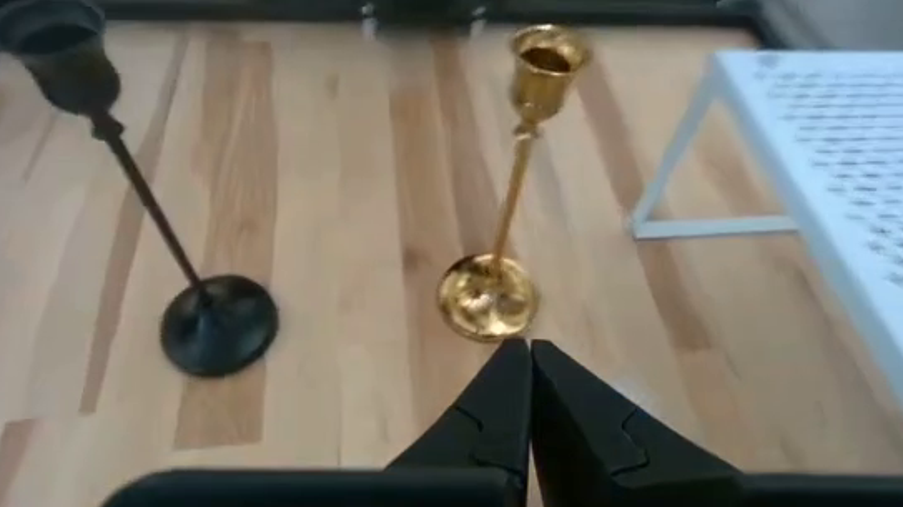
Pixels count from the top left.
Operator: How big is the gap between the gripper tips and the gold holder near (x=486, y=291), in inches? Digits only.
Robot: 9.7
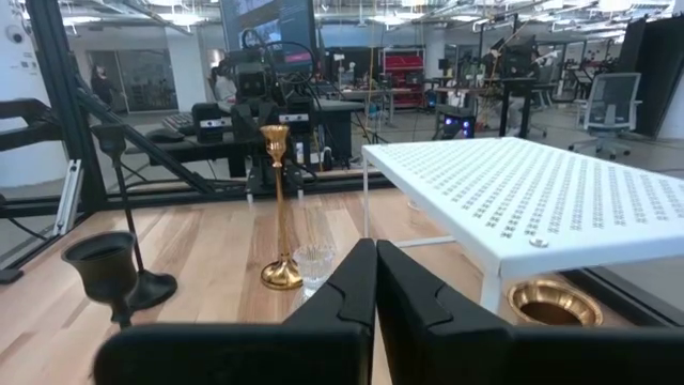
Operator: How big is the gap between the gripper tips and the white perforated rack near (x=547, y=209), in inches? Digits only.
Robot: 7.3
